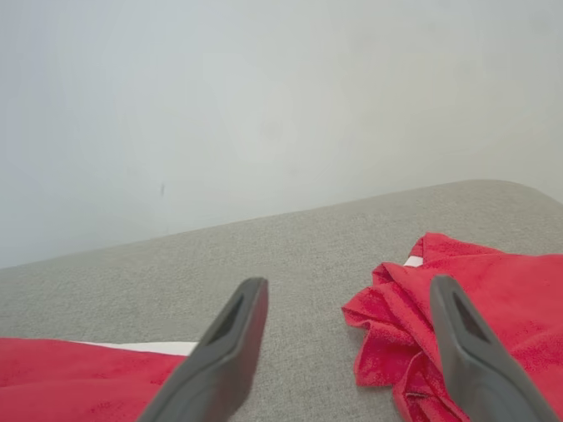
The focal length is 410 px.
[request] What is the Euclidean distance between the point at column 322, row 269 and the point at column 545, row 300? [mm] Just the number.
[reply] 166
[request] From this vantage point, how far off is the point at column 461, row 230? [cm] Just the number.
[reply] 35.1
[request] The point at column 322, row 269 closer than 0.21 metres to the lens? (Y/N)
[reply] N
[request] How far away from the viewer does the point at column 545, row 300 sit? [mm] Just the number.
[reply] 212
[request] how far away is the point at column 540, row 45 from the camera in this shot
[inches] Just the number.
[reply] 21.0
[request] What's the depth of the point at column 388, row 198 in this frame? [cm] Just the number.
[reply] 44.8
